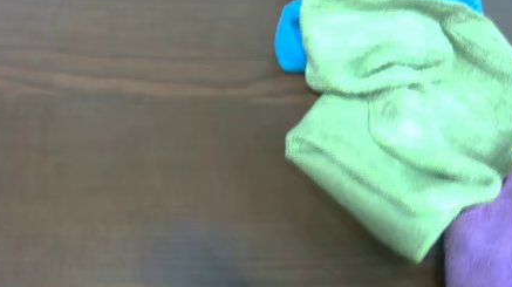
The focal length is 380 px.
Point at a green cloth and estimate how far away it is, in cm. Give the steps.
Location: (412, 134)
Edges: (301, 12), (500, 187)
Span in pixels = sqrt((500 - 301)^2 + (187 - 12)^2) = 265 px
Actual span: about 18.6 cm
Distance from the camera = focal length * actual span / span in pixels = 380 * 18.6 / 265 = 26.7 cm
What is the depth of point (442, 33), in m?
0.307
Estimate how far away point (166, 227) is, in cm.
23.2
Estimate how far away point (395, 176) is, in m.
0.245
